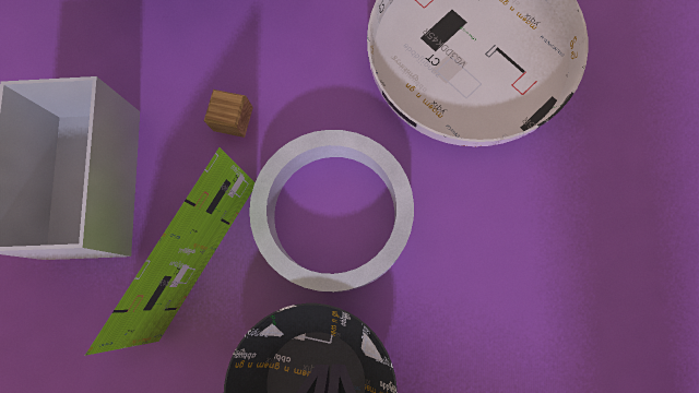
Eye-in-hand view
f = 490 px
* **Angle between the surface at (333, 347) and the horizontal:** 0 degrees
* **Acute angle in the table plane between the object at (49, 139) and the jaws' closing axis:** 89 degrees
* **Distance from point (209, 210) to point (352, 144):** 3.6 inches
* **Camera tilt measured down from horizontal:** 78 degrees
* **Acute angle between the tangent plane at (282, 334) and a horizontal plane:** 56 degrees
